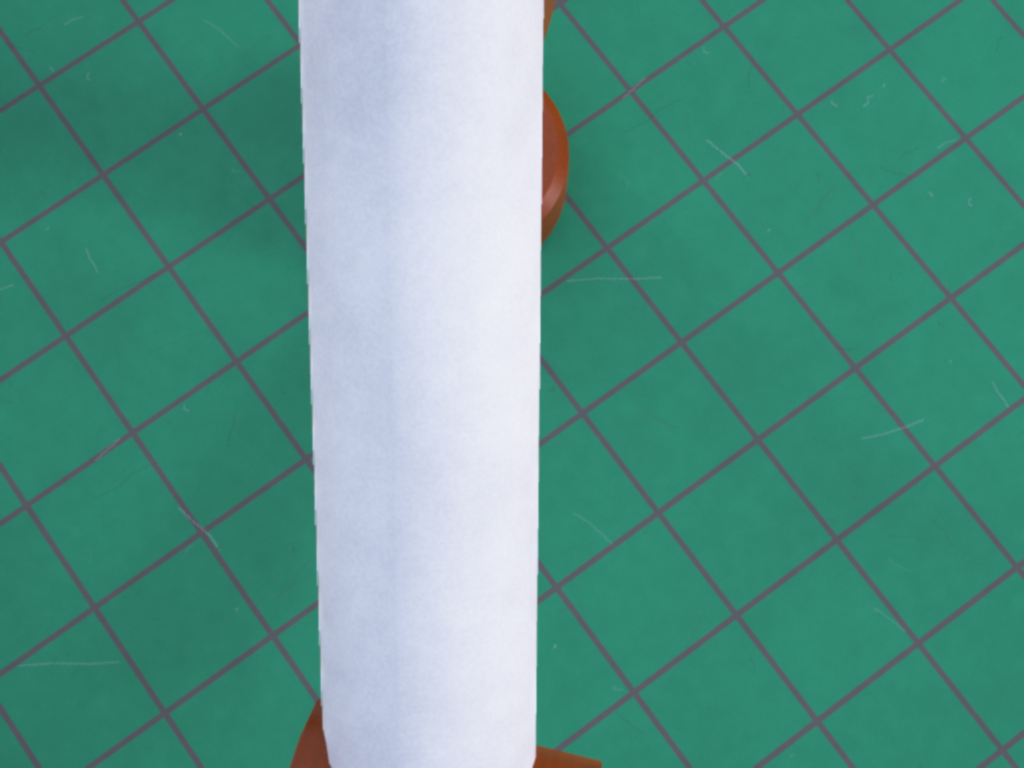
Q: nearer the camera? pixel column 317, row 360 or pixel column 838, row 580
A: pixel column 317, row 360
Q: Which one is less deep in the scene, pixel column 540, row 740 or pixel column 414, row 524?
A: pixel column 414, row 524
Q: Looking at this photo, what's the depth of pixel column 386, row 98? Answer in cm. No need to be exact. Spell it out.
A: thirty centimetres
Q: Does pixel column 86, row 3 sit beyond the 51 centimetres mark from the camera? Return a boolean.
A: true
